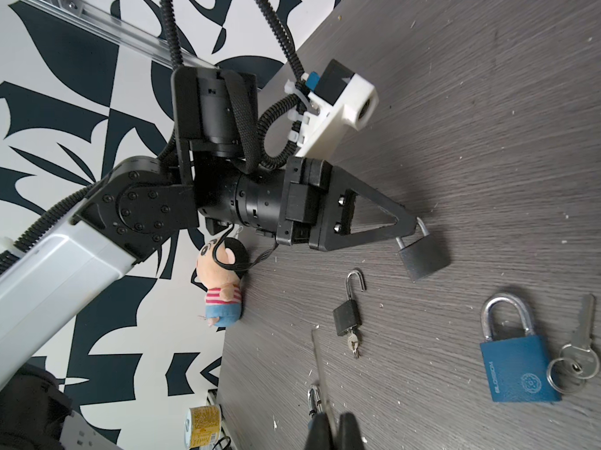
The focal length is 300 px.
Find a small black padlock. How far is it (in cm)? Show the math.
Location: (423, 257)
Endpoints: (400, 257), (436, 240)
Apparent size = √((436 - 400)² + (257 - 240)²) = 40 px
Real size ≈ 3.4 cm
Distance = focal length · real size / apparent size = 300 · 3.4 / 40 = 25.5 cm
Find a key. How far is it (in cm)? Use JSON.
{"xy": [319, 362], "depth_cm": 37.5}
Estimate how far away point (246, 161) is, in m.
0.254
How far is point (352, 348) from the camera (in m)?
0.318
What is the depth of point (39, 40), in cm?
57.1
